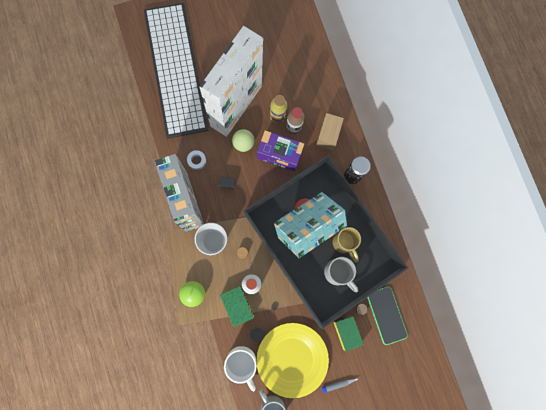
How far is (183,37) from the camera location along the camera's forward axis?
1.582 meters

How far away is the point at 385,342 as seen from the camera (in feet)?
4.760

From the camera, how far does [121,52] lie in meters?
2.307

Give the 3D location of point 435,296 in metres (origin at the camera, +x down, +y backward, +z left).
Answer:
(0.307, -1.681, -0.546)

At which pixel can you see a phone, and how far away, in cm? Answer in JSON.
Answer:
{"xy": [387, 316], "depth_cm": 146.4}

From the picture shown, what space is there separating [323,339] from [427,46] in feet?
2.770

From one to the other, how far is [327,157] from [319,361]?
58.9cm

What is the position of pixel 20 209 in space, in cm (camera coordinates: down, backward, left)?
(1.9, -217.0, 109.7)

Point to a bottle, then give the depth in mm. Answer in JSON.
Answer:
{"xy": [251, 283], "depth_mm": 1329}

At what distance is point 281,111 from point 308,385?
0.792 meters

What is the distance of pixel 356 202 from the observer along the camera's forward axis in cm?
148.4

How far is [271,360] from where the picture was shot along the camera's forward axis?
143.6 centimetres

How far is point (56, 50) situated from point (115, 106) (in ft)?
1.265

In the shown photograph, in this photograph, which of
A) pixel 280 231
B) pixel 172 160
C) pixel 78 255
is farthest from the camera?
pixel 78 255

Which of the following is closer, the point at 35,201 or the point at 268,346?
the point at 268,346

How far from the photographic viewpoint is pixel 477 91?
1.043m

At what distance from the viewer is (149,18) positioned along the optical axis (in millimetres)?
1587

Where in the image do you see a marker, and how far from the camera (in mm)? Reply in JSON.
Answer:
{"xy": [338, 385], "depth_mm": 1419}

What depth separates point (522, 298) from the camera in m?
1.129
